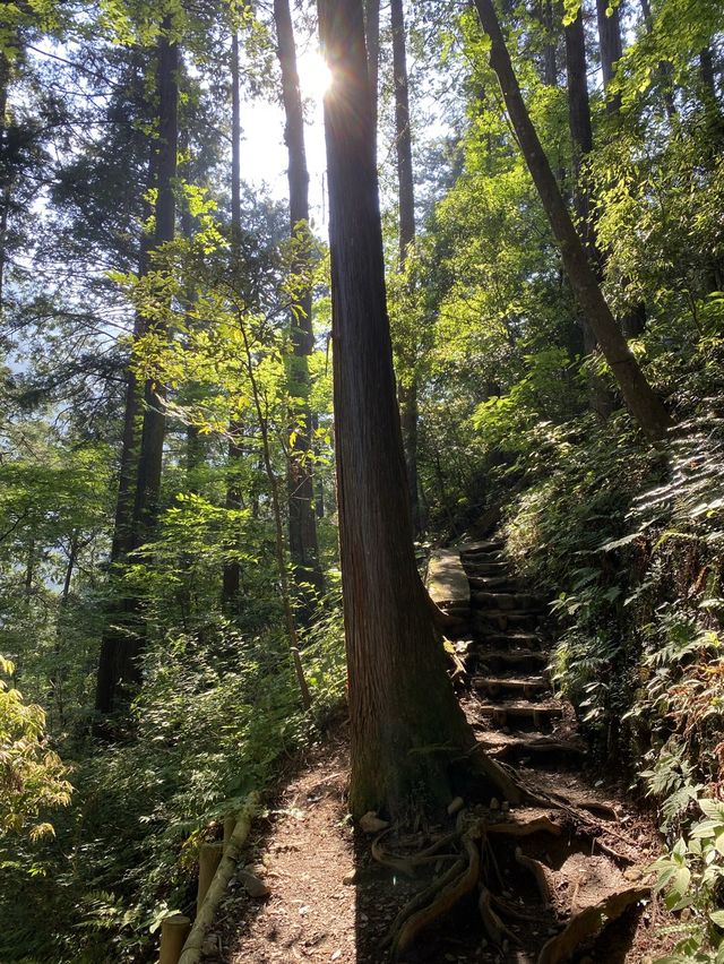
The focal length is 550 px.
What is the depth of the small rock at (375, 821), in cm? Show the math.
Edge pixels: (359, 823), (388, 823)
Physical size ≈ 17.9 cm
Size in pixels = 388 - 359 = 29 px
Depth = focal length · physical size / size in pixels = 550 · 17.9 / 29 = 339.5 cm
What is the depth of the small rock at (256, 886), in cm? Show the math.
Edge pixels: (239, 871), (268, 898)
Physical size ≈ 22.5 cm
Size in pixels = √((268 - 239)² + (898 - 871)²) = 40 px
Depth = focal length · physical size / size in pixels = 550 · 22.5 / 40 = 309.4 cm
